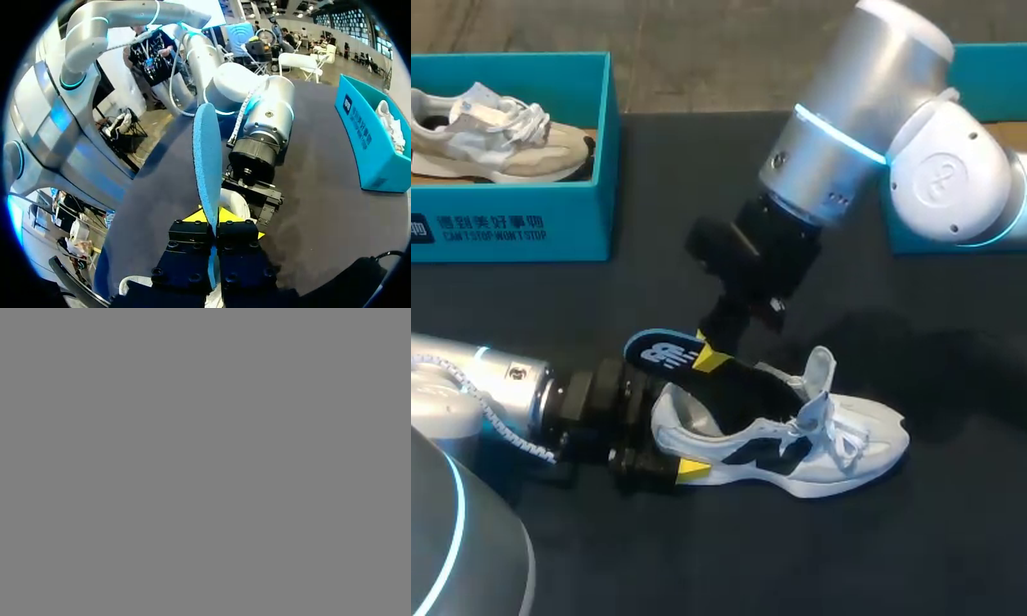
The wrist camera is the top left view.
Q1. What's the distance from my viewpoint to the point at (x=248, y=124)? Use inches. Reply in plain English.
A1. From the viewpoint of this photo, the point at (x=248, y=124) is 9.7 in away.

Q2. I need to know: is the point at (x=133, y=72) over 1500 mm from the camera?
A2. Yes

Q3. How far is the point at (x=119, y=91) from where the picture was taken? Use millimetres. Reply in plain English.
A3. From where the picture was taken, the point at (x=119, y=91) is about 2066 mm away.

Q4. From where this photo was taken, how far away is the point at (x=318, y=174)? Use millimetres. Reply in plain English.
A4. Measured from the camera, the point at (x=318, y=174) is 238 mm away.

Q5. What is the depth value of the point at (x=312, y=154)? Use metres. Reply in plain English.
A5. From where the picture was taken, the point at (x=312, y=154) is about 0.272 m away.

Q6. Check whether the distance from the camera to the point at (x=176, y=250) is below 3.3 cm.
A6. No

